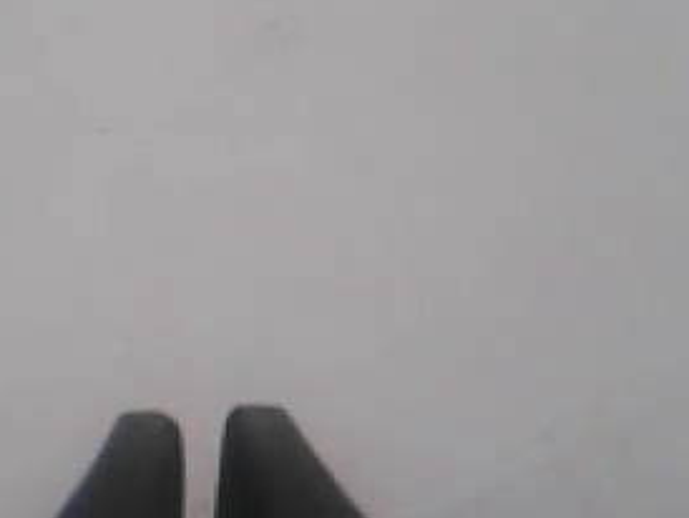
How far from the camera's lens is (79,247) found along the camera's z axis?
20.9 centimetres

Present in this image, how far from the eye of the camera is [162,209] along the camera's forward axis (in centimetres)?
21.7

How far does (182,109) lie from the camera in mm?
243

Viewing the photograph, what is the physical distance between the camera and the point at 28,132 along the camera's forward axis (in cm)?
23.5

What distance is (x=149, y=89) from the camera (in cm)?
24.8

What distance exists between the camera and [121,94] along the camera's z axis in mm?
246

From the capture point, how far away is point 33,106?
24.2 centimetres

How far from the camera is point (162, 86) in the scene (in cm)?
24.9
